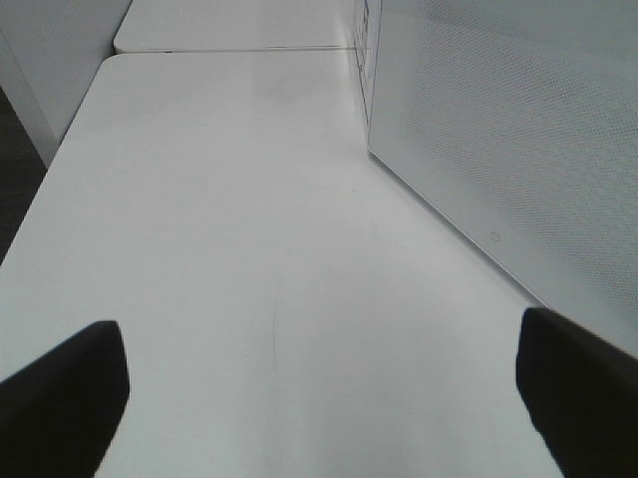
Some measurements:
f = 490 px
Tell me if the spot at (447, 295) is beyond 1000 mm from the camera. No.
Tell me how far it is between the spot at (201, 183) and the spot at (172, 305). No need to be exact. 150 mm.
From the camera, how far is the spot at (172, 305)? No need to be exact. 415 mm.
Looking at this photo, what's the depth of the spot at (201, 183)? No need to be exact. 518 mm.
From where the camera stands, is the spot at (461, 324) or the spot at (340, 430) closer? The spot at (340, 430).
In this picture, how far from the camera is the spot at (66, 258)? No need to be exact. 451 mm.
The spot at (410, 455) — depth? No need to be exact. 332 mm.
